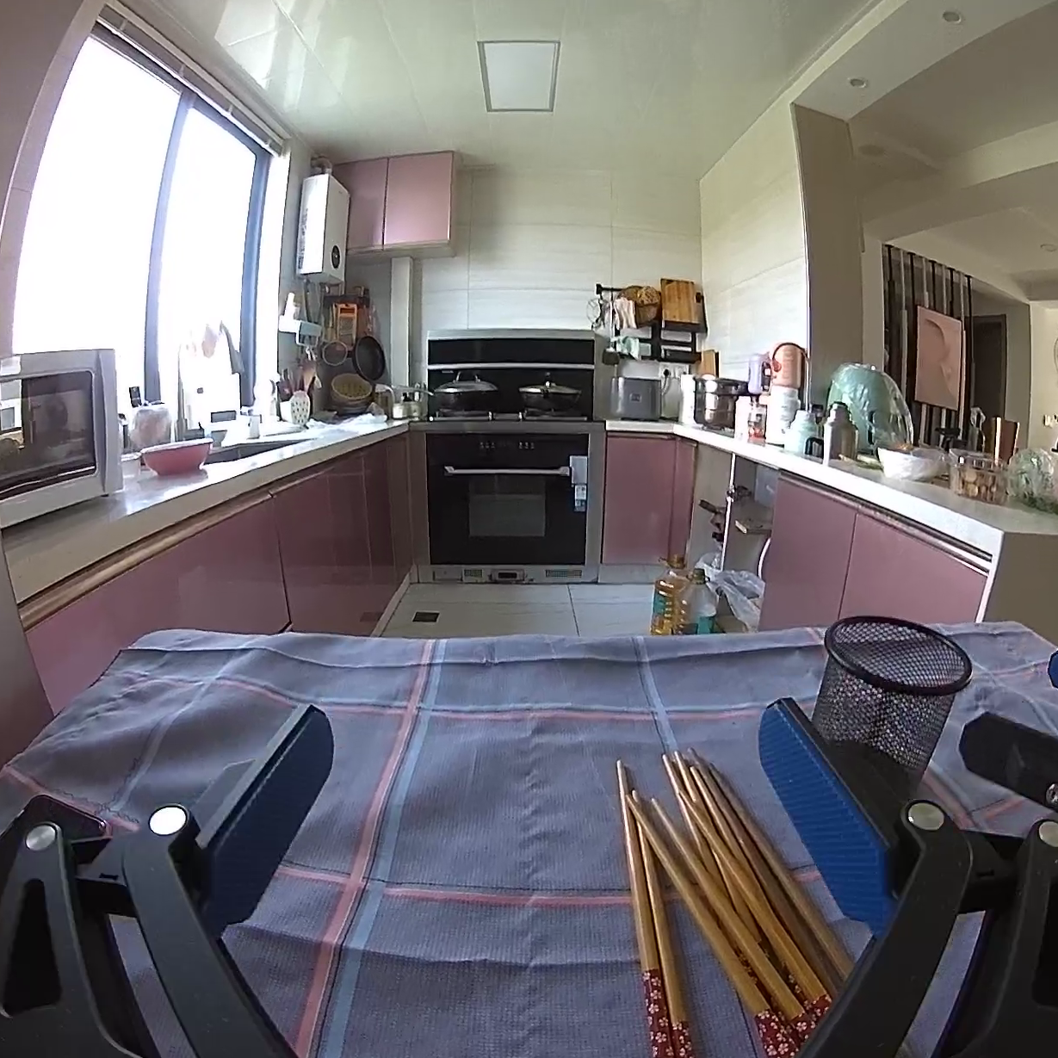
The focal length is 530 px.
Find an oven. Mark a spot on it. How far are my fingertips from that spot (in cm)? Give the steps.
Where the fingertips would meet: pixel (543, 695), depth ≈ 13.1 cm
Oven: pixel (513, 495), depth ≈ 245.2 cm
Forward = object depth − fingertip depth = 245.2 − 13.1 = 232.1 cm
Right of the fingertips ≈ -14.2 cm
Down from the fingertips ≈ -32.1 cm
Straight-line distance = √(forward² + right² + down²) = √(232.1² + (-14.2)² + (-32.1)²) = 234.7 cm
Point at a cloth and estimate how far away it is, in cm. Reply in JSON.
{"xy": [436, 946], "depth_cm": 17.2}
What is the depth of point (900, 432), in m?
1.45
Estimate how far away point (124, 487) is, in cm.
75.0
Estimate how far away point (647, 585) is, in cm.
258.1
